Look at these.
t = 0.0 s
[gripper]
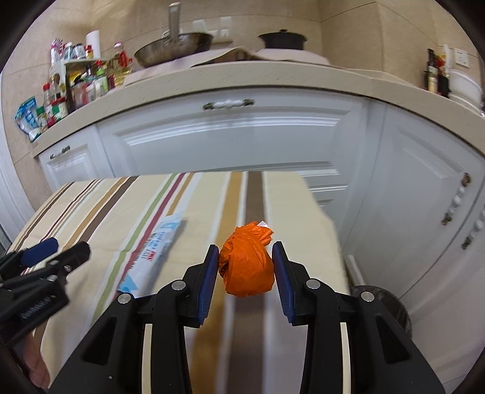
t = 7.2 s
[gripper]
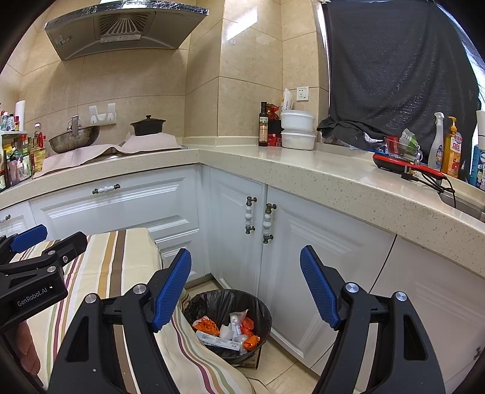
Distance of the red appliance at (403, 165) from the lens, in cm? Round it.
43

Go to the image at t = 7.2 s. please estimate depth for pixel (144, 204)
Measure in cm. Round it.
68

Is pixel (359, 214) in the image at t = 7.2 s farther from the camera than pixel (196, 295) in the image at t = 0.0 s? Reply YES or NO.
YES

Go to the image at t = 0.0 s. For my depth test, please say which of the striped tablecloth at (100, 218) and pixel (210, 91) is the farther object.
pixel (210, 91)

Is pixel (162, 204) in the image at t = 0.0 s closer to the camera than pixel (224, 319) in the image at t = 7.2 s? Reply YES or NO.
YES

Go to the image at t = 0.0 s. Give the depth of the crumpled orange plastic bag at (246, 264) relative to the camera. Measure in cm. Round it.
11

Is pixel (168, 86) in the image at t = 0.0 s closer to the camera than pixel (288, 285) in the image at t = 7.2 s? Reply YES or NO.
YES

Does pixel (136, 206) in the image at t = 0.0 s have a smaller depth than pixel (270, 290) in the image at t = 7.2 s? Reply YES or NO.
YES

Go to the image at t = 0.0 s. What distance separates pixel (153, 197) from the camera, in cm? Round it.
31

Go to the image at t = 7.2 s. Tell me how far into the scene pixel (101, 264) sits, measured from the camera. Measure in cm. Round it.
34

